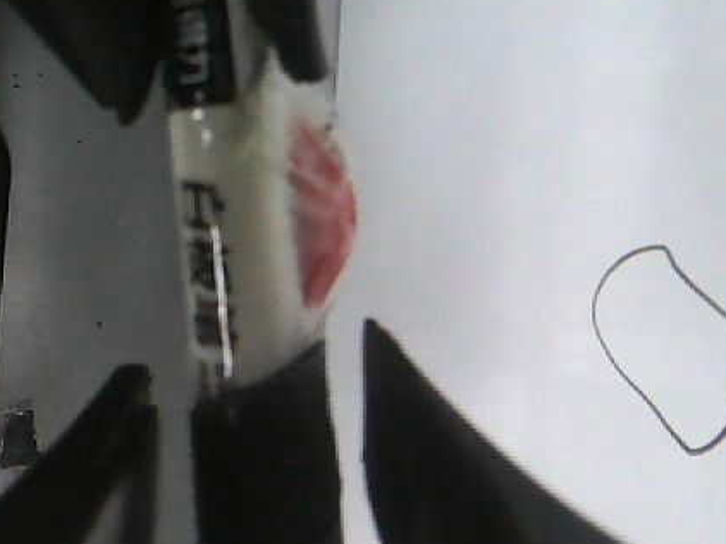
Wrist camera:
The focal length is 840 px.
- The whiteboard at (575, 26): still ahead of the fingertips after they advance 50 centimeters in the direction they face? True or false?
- False
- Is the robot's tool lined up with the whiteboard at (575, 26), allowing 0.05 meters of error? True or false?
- False
